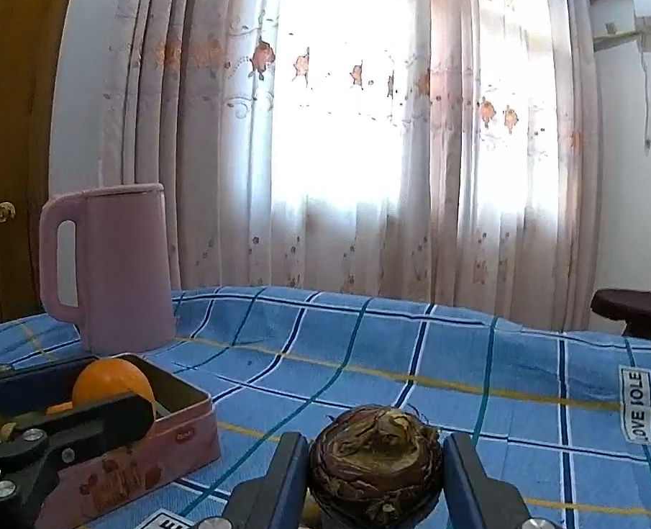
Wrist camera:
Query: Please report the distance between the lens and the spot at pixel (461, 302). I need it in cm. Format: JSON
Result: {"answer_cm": 172.3}
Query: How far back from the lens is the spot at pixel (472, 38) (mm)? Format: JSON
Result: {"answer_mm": 1548}
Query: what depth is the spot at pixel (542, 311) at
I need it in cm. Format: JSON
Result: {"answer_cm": 200.9}
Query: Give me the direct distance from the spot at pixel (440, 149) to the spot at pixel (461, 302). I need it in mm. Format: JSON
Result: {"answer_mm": 621}
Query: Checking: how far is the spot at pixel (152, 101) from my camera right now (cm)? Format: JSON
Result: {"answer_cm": 104.6}
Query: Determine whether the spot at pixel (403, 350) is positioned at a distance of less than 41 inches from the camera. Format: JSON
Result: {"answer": true}
